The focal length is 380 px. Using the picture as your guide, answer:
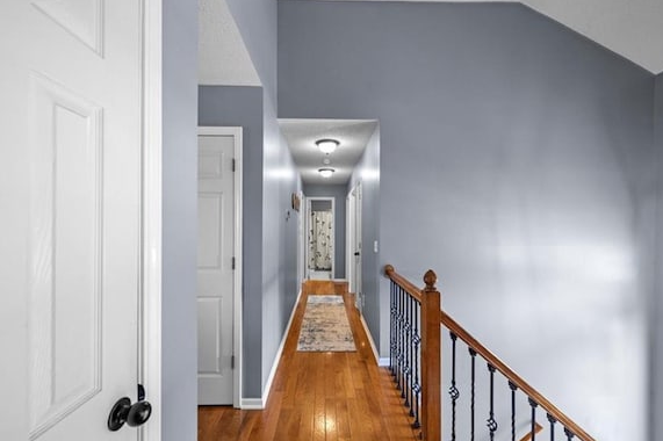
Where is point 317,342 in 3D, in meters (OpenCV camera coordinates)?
(-0.16, 1.37, 4.25)

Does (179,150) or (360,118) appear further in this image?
(360,118)

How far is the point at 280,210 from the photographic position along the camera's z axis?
405cm

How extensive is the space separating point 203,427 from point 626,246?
13.6 feet

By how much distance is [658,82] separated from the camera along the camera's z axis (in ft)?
12.7

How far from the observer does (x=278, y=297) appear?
3645mm

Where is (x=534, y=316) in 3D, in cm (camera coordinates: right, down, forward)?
(199, 94, 377)

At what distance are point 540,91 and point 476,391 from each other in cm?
301

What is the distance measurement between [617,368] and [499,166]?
91.3 inches

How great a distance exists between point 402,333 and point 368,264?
1.50 metres

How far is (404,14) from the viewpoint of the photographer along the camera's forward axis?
12.4 feet

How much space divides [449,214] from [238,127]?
7.10 ft

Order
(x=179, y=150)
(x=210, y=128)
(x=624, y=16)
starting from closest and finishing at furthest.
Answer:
(x=179, y=150) < (x=210, y=128) < (x=624, y=16)

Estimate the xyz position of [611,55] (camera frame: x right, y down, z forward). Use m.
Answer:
(2.77, -1.63, 3.84)

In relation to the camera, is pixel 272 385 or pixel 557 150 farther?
pixel 557 150

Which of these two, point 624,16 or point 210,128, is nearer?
point 210,128

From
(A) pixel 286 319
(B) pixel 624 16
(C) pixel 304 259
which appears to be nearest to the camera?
(B) pixel 624 16

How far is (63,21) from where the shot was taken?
0.67 meters

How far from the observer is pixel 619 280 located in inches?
151

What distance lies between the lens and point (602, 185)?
3826 mm

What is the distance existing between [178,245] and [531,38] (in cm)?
408

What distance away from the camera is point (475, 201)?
376 centimetres

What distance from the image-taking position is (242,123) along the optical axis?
277cm
